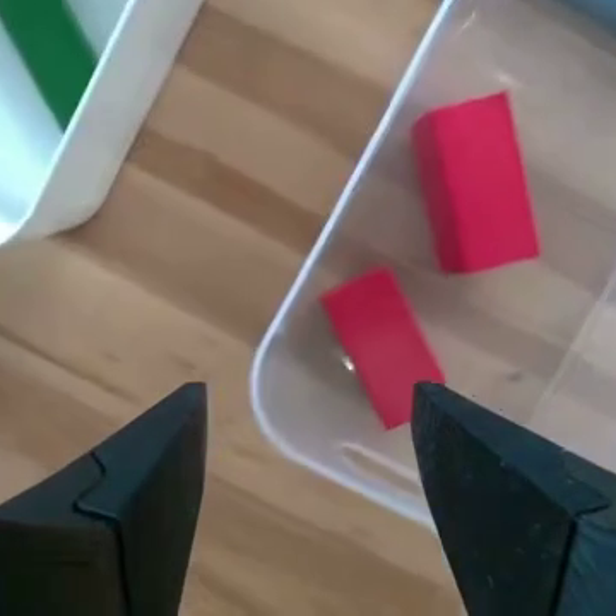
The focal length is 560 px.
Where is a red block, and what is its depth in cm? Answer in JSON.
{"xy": [464, 134], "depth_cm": 19.7}
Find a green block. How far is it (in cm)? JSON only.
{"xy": [45, 59], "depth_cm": 21.0}
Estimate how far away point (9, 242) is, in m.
0.15
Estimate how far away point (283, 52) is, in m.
0.23
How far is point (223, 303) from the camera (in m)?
0.24
